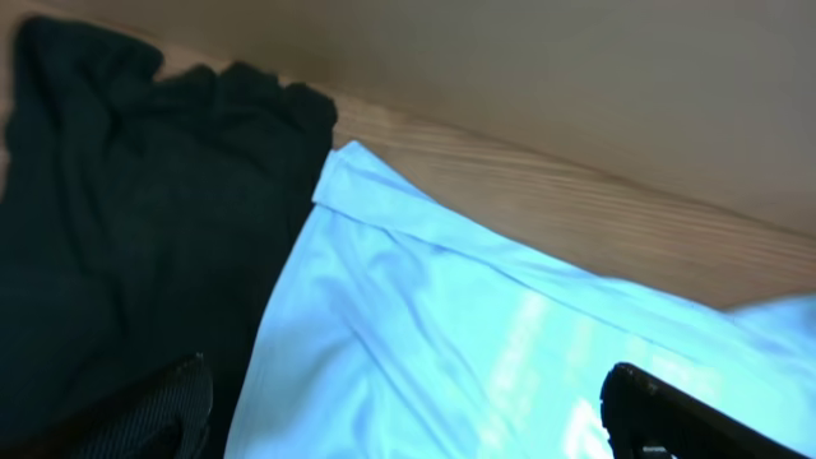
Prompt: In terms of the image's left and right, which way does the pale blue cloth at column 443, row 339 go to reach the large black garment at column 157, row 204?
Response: left

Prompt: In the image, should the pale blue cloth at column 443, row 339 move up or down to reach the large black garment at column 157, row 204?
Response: up

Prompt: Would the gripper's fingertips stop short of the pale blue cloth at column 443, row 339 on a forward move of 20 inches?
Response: no

